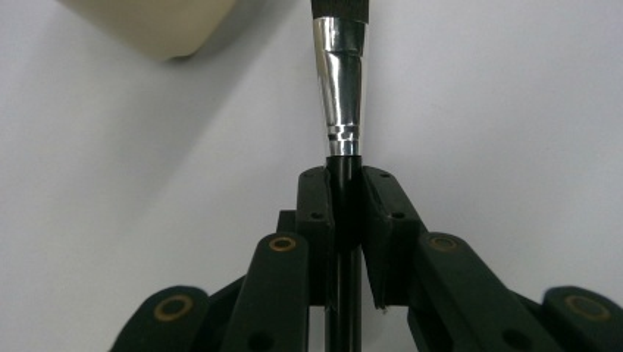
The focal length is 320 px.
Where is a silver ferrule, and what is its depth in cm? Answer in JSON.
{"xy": [338, 33], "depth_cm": 9.2}
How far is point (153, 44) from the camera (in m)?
0.116
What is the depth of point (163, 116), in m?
0.135
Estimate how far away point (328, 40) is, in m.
0.093
